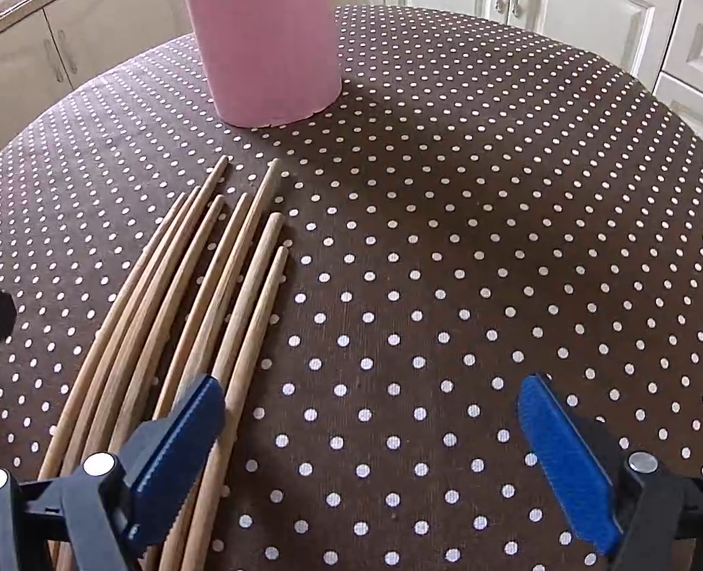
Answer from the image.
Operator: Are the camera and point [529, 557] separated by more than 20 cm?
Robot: No
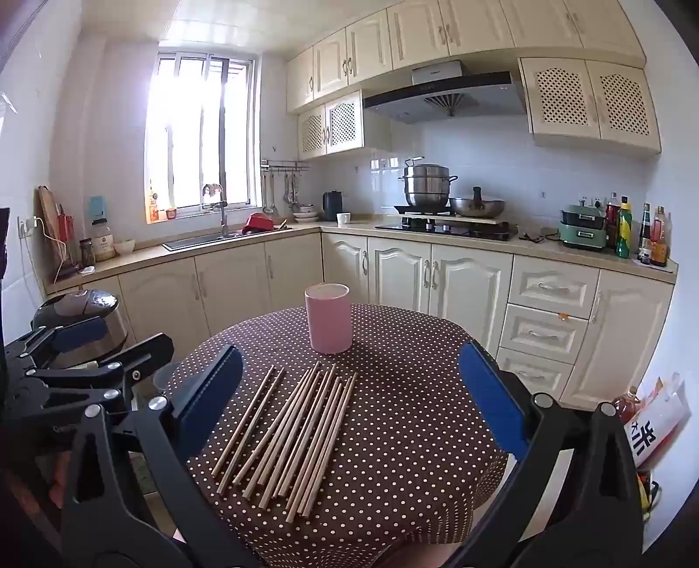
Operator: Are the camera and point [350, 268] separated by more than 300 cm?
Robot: No
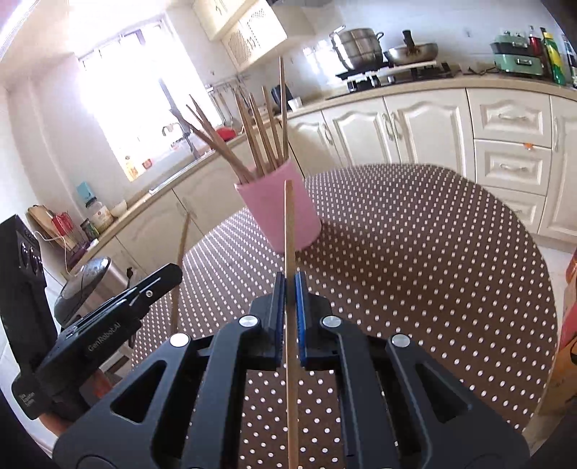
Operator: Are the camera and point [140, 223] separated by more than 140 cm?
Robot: No
